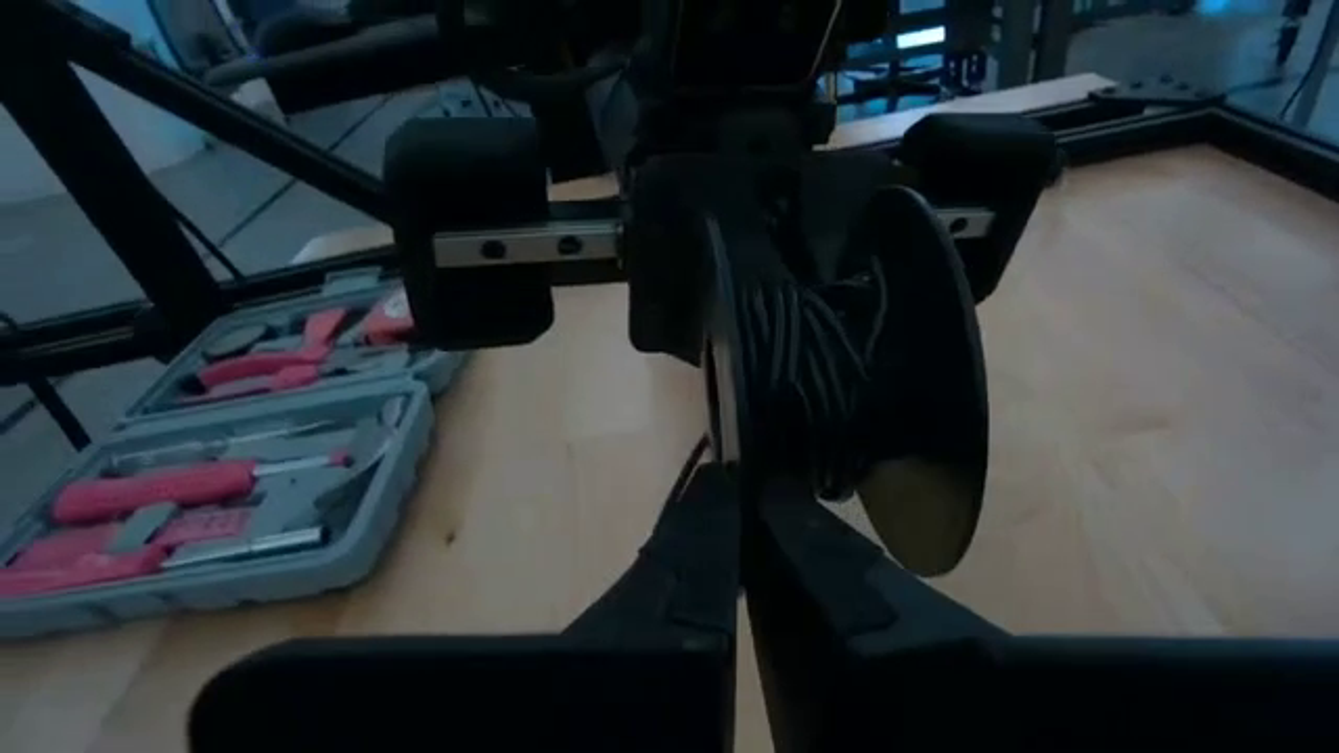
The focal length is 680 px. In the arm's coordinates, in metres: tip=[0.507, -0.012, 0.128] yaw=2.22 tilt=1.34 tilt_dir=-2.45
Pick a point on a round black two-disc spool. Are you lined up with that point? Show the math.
Round black two-disc spool: pixel (923, 429)
Where the gripper would land if lowered straight down: below the image
Error right in the image ≈ 0.032 m
Error up in the image ≈ 0.016 m
Image right, in the arm's axes = (cos(yaw), sin(yaw)) = (cos(2.22), sin(2.22)) = (-0.605, 0.797)
Image up, in the arm's axes = (-sin(yaw), cos(yaw)) = (-0.797, -0.605)
Move = error right * image right + error up * image up = 0.032 * (-0.605, 0.797) + 0.016 * (-0.797, -0.605) = (-0.032, 0.016) m
New position = tip + move = (0.507, -0.012) + (-0.032, 0.016) = (0.475, 0.004) m
Distance to move = sqrt((-0.032)^2 + 0.016^2) = 0.036 m
Lined up (within 0.02 m)? 0.036 >= 0.02, so no
